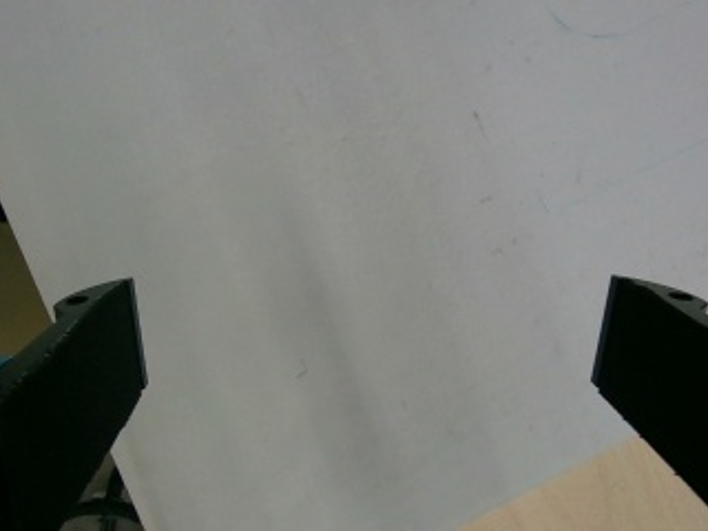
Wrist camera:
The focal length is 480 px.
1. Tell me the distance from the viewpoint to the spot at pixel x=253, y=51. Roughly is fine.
Roughly 10 inches.
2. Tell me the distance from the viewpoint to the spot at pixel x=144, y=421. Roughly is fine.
Roughly 9 inches.
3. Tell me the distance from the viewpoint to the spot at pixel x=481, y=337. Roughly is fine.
Roughly 10 inches.
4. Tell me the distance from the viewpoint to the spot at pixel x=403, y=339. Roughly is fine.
Roughly 10 inches.
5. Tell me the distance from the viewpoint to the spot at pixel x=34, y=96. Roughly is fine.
Roughly 9 inches.
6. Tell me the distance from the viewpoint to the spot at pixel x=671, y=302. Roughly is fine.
Roughly 3 inches.
